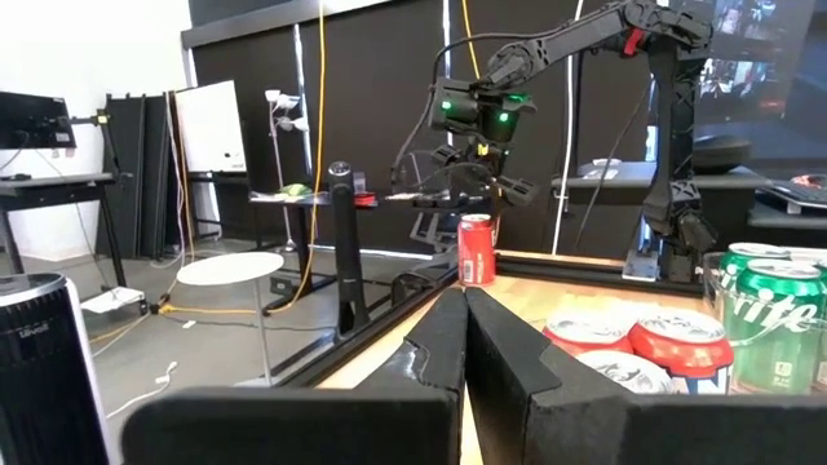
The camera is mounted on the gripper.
(1) Describe the move, relative to the hand, that would put the fingertips at the can near (676, 336).
(A) 17 cm left / 11 cm down / 15 cm forward
(B) 17 cm right / 11 cm down / 15 cm forward
(C) 17 cm right / 11 cm up / 15 cm forward
(D) 17 cm left / 11 cm up / 15 cm forward
Solution: B
